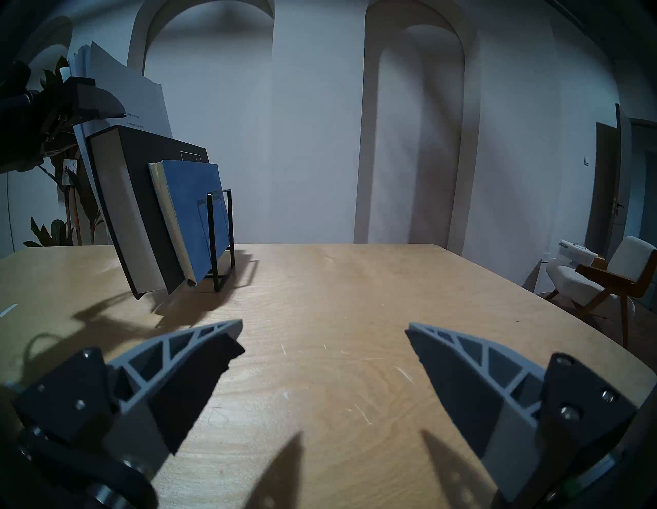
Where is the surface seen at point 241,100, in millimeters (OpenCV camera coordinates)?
(-489, -900, 1367)

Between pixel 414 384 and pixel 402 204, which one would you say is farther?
pixel 402 204

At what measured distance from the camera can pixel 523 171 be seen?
1.578 metres

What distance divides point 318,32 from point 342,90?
0.343 m

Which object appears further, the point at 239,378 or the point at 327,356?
the point at 327,356

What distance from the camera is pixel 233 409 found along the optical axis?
0.173 m

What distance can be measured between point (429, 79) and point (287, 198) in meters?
1.240

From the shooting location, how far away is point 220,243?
0.369 m

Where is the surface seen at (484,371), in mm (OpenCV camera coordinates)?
(47, 35, 67)

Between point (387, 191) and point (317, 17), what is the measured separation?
3.590 ft

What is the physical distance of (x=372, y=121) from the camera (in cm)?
152.1

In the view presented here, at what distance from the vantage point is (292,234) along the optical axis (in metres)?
1.446

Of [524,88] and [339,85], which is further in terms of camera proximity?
[524,88]

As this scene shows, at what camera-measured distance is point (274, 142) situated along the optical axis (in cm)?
129.4

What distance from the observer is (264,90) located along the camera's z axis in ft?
4.494

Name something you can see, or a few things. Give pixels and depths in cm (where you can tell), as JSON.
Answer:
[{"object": "blue hardcover", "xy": [198, 206], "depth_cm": 30.9}, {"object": "black wire rack", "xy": [220, 227]}]

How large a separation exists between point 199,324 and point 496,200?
1928 millimetres

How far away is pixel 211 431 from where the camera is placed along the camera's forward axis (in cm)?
15.3
